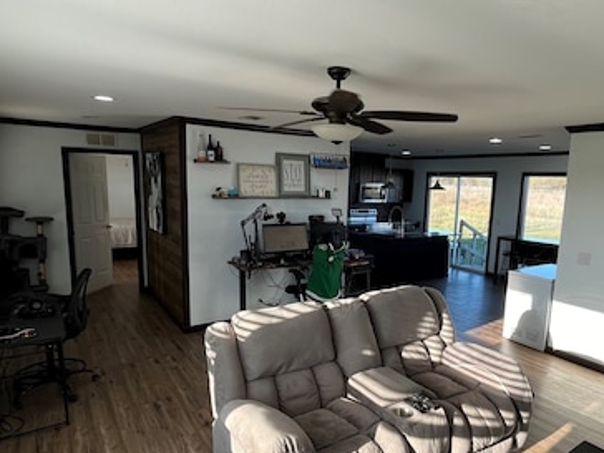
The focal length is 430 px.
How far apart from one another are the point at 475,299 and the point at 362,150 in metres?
3.88

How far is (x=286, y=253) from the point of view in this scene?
5186 millimetres

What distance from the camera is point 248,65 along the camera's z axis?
8.19 feet

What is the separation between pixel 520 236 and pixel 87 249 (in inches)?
283

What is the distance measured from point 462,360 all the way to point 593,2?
2252mm

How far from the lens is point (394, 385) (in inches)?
98.2

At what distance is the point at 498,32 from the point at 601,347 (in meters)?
3.63

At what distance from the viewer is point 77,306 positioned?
11.7ft

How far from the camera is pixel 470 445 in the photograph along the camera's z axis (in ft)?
7.43

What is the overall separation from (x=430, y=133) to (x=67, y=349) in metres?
4.78

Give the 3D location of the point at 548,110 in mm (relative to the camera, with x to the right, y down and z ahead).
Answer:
(2060, -957, 3400)

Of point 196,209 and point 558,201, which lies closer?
point 196,209

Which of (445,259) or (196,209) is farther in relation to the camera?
(445,259)

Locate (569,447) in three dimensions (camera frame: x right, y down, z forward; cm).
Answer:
(185, 153, 267)

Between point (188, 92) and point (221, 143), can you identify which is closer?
point (188, 92)

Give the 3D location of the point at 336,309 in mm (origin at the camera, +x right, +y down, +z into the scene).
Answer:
(249, 577, 2895)

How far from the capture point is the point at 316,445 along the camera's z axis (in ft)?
6.92

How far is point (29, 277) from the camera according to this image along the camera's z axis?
16.9 ft

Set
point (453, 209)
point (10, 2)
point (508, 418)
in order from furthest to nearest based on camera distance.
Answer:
point (453, 209)
point (508, 418)
point (10, 2)

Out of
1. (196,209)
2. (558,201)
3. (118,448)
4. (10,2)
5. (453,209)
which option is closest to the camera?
(10,2)

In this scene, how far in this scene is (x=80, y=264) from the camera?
630cm

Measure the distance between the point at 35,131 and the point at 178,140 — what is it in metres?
2.17

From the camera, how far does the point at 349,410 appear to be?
7.91ft
